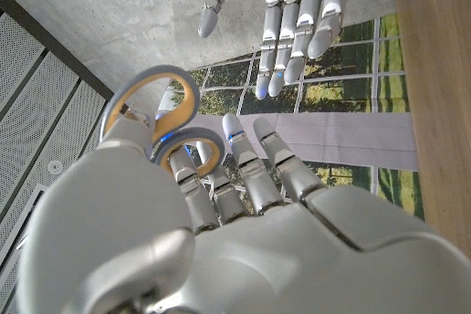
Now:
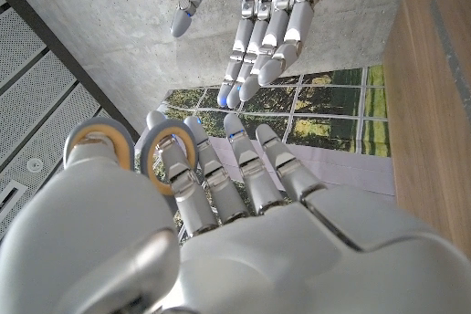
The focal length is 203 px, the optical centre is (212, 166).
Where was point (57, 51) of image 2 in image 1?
[55, 51]
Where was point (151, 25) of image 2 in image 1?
[145, 8]
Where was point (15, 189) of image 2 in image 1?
[42, 191]
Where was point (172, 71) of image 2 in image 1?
[172, 54]
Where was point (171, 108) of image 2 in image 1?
[176, 92]
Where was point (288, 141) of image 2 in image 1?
[301, 110]
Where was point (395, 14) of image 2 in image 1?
out of view
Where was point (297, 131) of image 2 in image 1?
[308, 99]
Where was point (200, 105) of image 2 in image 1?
[205, 85]
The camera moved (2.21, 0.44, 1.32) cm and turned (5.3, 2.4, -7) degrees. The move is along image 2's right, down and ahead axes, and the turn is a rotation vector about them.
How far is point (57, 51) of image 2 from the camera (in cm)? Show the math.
Match in image 1: (55, 51)
Lens distortion: small, but non-square pixels can throw off triangulation
Depth ≈ 114.7 cm
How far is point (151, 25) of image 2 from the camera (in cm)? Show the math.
Match in image 1: (145, 8)
Lens distortion: small, but non-square pixels can throw off triangulation
Depth ≈ 91.0 cm
